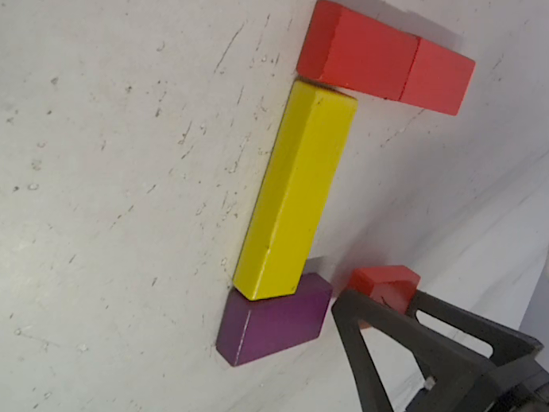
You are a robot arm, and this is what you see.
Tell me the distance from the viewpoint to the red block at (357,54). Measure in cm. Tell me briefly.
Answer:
The z-distance from the camera to the red block at (357,54) is 21.9 centimetres.
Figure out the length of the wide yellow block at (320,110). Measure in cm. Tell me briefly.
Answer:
Tip to tip, the wide yellow block at (320,110) measures about 8.9 centimetres.
